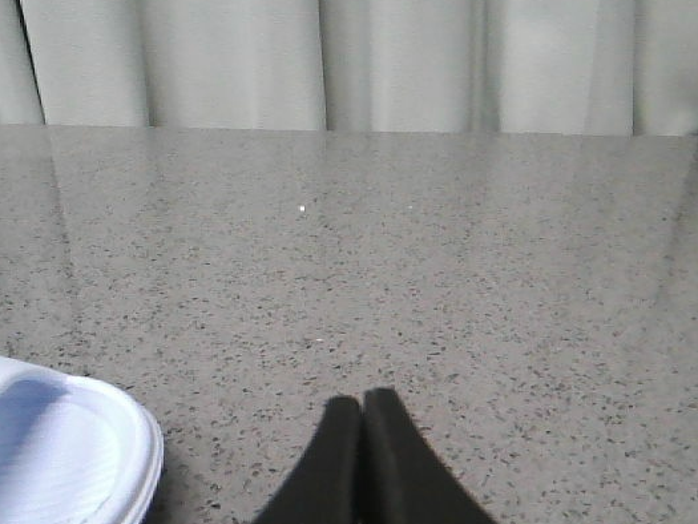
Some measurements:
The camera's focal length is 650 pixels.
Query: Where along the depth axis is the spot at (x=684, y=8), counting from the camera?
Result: The camera is 57.4 cm from the spot at (x=684, y=8).
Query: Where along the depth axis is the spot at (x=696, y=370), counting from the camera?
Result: The camera is 26.9 cm from the spot at (x=696, y=370).
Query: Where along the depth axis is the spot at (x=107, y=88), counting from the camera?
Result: The camera is 60.4 cm from the spot at (x=107, y=88).
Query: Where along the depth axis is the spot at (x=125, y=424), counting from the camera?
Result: The camera is 19.8 cm from the spot at (x=125, y=424).
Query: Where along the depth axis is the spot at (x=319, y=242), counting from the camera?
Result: The camera is 38.3 cm from the spot at (x=319, y=242).
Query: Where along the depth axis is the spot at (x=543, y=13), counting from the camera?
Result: The camera is 58.2 cm from the spot at (x=543, y=13).
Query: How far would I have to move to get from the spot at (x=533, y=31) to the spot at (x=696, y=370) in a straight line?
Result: approx 40.7 cm
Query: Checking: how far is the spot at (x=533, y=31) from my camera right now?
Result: Roughly 58.7 cm.
